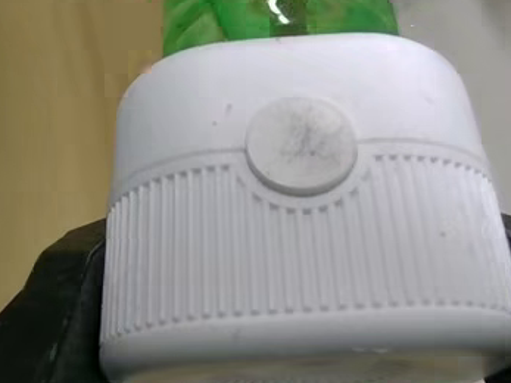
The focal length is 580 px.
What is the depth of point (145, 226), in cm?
6.9
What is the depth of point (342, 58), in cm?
7.3
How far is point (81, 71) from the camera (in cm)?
32.4
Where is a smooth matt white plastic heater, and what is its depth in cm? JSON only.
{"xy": [307, 252], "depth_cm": 6.3}
